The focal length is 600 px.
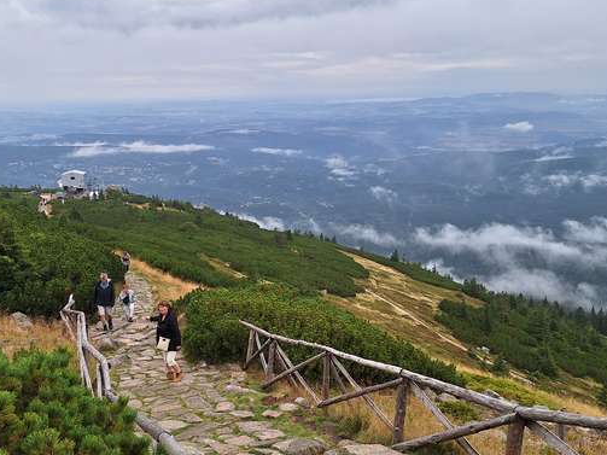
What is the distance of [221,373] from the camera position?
47.5 ft

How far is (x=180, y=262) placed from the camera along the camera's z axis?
36.3 meters

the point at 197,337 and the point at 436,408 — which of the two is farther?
the point at 197,337

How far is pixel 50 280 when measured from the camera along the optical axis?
1889 centimetres

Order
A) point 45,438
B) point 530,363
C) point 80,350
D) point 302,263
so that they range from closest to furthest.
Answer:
1. point 45,438
2. point 80,350
3. point 530,363
4. point 302,263

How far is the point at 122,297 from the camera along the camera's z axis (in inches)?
802

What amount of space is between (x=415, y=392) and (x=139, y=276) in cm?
2266

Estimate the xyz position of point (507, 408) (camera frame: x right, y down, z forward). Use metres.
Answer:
(2.25, 2.02, 6.90)

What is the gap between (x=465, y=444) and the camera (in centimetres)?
774

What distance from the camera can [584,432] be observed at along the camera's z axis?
13.2 m

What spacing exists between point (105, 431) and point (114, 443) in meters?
0.29

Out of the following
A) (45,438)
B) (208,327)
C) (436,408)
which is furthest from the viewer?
(208,327)

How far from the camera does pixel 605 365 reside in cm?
7823

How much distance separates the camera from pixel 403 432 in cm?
896

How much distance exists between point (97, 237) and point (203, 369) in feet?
86.8

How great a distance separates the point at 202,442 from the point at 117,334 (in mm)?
9851

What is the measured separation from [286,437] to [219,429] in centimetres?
133

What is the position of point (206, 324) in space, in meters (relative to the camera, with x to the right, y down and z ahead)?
(-2.59, 2.59, 15.75)

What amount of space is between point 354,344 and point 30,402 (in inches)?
450

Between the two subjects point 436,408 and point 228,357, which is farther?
point 228,357

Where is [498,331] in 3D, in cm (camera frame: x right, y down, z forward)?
(2167, 1168, 6934)

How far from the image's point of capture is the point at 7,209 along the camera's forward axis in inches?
1195
